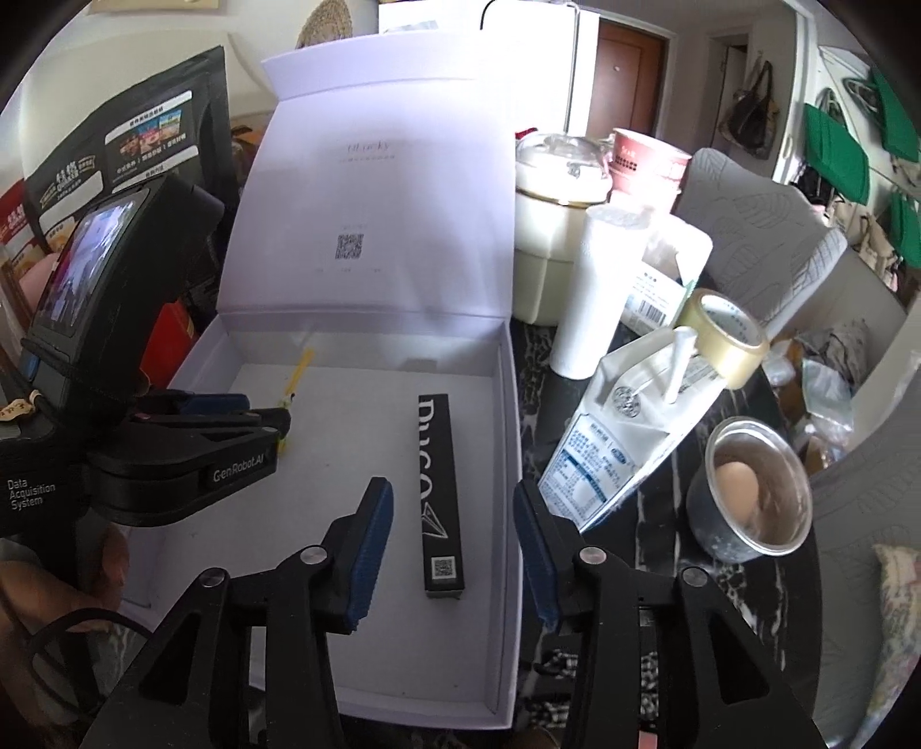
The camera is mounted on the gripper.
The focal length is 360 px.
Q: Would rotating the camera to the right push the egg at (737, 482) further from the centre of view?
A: no
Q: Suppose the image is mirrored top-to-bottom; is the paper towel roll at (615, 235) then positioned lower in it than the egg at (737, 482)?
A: yes
